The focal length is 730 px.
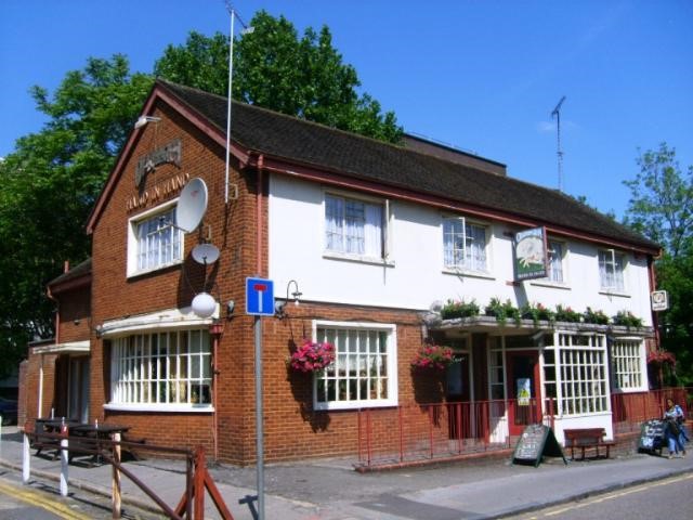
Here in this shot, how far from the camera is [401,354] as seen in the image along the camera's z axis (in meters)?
14.7

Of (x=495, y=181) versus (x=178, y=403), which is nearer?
(x=178, y=403)

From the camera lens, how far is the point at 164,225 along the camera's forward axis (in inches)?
616

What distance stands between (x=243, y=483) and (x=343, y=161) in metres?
6.97

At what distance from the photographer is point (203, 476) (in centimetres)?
773

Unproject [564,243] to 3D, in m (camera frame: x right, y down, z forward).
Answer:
(5.79, -0.45, 19.30)

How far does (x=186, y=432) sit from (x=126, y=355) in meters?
3.16

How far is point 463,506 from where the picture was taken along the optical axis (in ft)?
30.7

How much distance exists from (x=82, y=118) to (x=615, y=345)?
868 inches

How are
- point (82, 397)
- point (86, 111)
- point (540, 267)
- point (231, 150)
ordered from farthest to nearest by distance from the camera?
point (86, 111) > point (82, 397) > point (540, 267) > point (231, 150)

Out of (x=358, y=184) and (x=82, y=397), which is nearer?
(x=358, y=184)

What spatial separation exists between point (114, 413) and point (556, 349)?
31.9 feet

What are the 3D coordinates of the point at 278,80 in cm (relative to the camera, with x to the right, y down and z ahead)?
(-281, -743, 3017)

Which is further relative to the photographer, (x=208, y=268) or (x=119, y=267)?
(x=119, y=267)

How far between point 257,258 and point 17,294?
1954 cm

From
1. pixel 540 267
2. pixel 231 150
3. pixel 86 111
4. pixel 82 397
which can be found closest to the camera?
pixel 231 150

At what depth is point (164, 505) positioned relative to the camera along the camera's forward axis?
26.8 ft

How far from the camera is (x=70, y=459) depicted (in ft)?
46.8

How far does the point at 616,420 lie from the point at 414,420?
6.23 m

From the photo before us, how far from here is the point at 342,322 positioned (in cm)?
1382

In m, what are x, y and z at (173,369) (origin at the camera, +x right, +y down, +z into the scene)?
(-3.43, 2.18, 14.43)

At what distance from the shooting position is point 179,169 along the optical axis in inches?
597

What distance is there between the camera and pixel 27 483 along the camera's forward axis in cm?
1209
